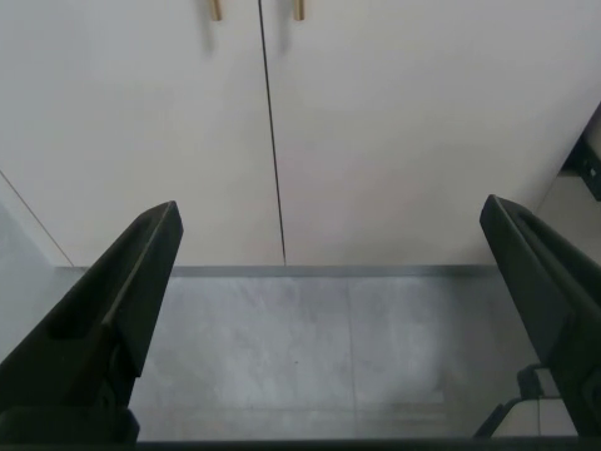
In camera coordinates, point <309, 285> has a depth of 0.930 m.
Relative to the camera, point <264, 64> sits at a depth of 0.489 m.
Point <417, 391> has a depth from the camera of 0.762 m.
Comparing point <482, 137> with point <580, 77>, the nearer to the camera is point <580, 77>.
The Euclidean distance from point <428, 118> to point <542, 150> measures 0.182 m.
